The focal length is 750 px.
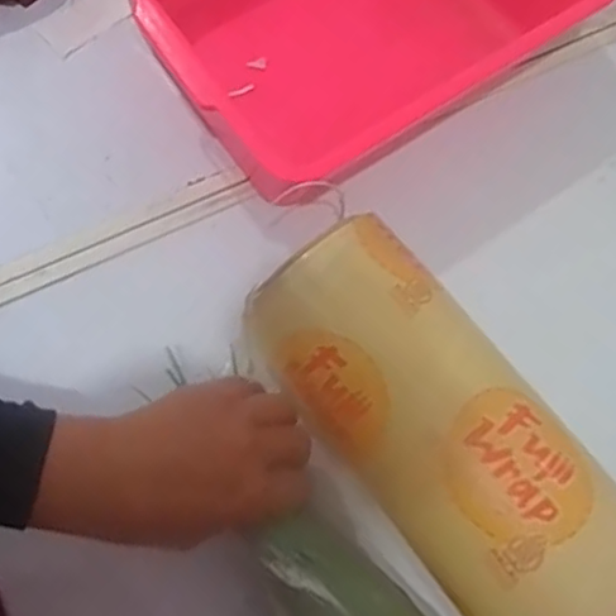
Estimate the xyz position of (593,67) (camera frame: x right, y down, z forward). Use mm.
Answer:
(221, -190, 594)

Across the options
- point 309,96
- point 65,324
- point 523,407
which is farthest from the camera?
point 309,96

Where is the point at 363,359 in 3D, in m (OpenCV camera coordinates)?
(0.027, 0.024, 0.415)

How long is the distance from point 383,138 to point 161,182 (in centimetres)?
16.9

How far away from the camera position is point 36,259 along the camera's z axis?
0.49 metres

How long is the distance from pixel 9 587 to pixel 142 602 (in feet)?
0.29

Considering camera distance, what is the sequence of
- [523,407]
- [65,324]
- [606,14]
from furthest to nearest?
1. [606,14]
2. [65,324]
3. [523,407]

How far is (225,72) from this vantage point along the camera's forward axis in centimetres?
53.2

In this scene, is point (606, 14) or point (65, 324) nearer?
point (65, 324)

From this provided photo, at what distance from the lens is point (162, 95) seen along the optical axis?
1.753 feet

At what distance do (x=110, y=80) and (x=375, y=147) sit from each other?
0.670 feet

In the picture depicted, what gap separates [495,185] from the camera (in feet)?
1.82

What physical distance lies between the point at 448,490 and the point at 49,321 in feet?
0.86

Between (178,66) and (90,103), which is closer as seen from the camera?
(178,66)

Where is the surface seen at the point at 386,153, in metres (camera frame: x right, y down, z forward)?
(0.057, -0.115, 0.551)

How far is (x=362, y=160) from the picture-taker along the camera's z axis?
542 mm

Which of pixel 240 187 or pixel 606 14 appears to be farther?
pixel 606 14

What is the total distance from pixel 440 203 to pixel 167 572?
1.012 feet

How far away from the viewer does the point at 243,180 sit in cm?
53.0

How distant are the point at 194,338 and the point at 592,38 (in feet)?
1.31

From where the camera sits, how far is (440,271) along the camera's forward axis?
0.54 meters

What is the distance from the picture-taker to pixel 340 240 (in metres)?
0.42

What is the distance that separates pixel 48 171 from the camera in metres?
0.51
